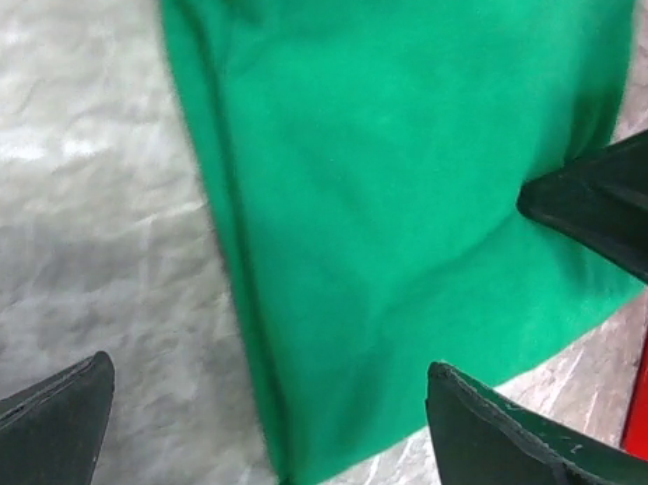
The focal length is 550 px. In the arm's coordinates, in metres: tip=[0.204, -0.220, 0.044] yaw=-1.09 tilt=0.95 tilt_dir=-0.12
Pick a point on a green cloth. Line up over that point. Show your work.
Green cloth: pixel (372, 108)
Spot straight below the gripper: (203, 348)
Offset right in the picture ≈ 0.059 m
Offset up in the picture ≈ 0.081 m
Picture right, in the arm's axes = (cos(yaw), sin(yaw)) = (cos(-1.09), sin(-1.09)) = (0.462, -0.887)
Picture up, in the arm's axes = (-sin(yaw), cos(yaw)) = (0.887, 0.462)
Move = offset right × picture right + offset up × picture up = 0.059 × (0.462, -0.887) + 0.081 × (0.887, 0.462) = (0.099, -0.015) m
Target = tip + move = (0.204, -0.220) + (0.099, -0.015) = (0.303, -0.235) m
Distance to move = √(0.099² + (-0.015)²) = 0.100 m
Lined up already (within 0.02 m)? 0.100 ≥ 0.02, so no
